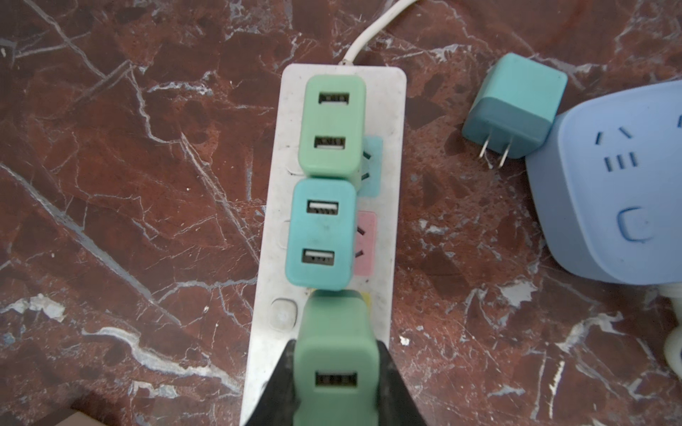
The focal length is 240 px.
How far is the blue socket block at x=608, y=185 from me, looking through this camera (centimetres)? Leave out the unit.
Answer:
12.9
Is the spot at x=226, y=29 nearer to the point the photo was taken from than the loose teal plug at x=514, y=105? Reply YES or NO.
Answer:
NO.
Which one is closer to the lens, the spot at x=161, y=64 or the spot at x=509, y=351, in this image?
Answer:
spot at x=509, y=351
